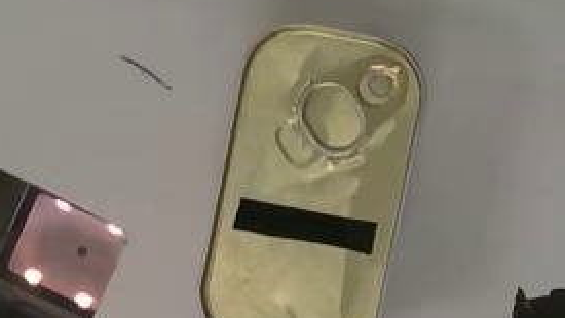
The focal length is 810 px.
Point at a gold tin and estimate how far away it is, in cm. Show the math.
Position in the image: (323, 130)
Endpoints: (224, 178), (399, 212)
Span in pixels = sqrt((399 - 224)**2 + (212 - 178)**2) = 178 px
Real span ~ 5.4 cm
Distance from the camera = focal length * real span / span in pixels = 810 * 5.4 / 178 = 24.6 cm
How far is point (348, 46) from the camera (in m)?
0.242
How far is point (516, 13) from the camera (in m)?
0.282
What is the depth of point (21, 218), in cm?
30.2
